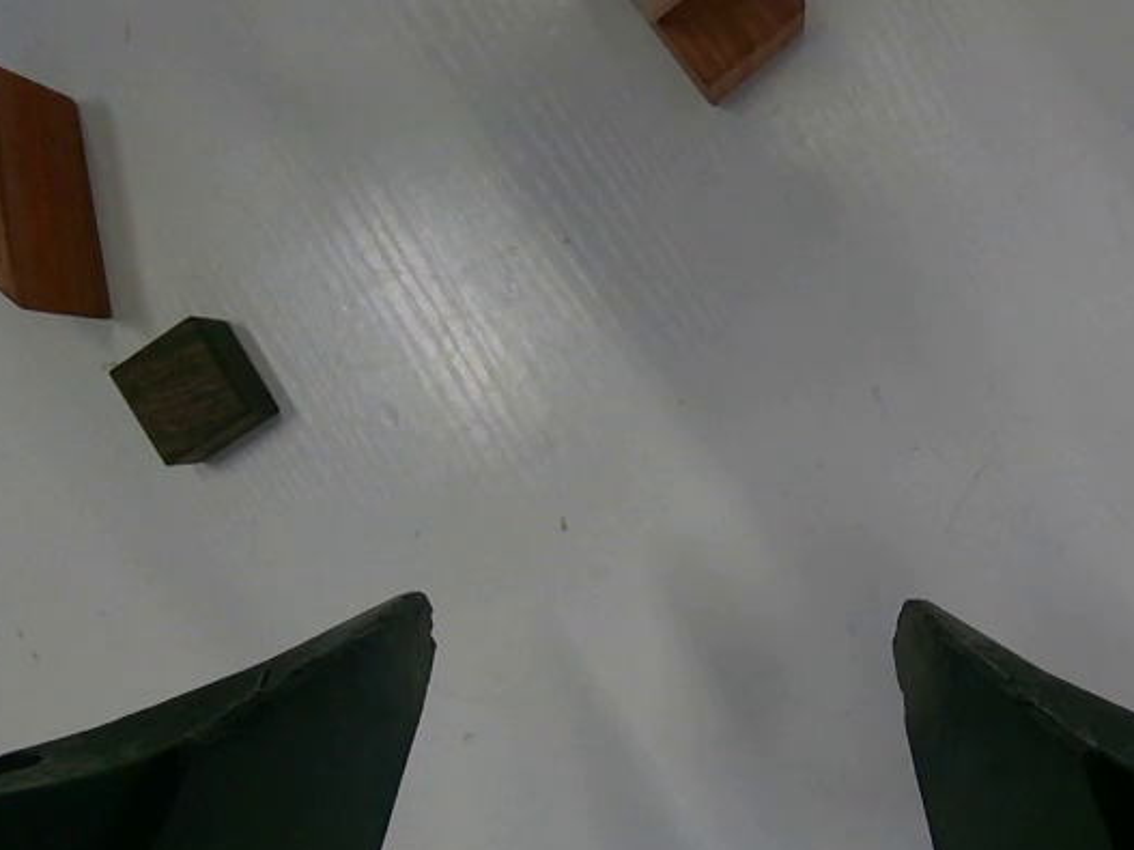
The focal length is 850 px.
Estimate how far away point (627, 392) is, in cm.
22.5
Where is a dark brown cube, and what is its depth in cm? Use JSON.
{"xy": [192, 388], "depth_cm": 22.1}
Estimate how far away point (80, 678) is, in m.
0.253
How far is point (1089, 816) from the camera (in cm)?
7.5
